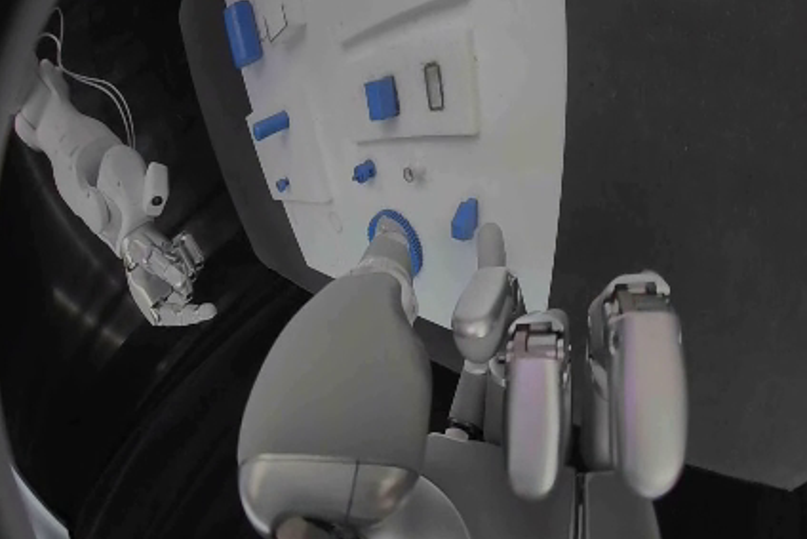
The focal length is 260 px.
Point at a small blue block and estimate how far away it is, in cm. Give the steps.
Location: (381, 96)
Endpoints: (379, 80), (386, 119)
Span in the image = √((386 - 379)² + (119 - 80)²) = 40 px
Actual span ≈ 2.2 cm
Distance from the camera = focal length × actual span / span in the image = 260 × 2.2 / 40 = 14.3 cm
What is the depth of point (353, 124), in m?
0.190
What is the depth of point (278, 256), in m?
0.464
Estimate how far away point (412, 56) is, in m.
0.137
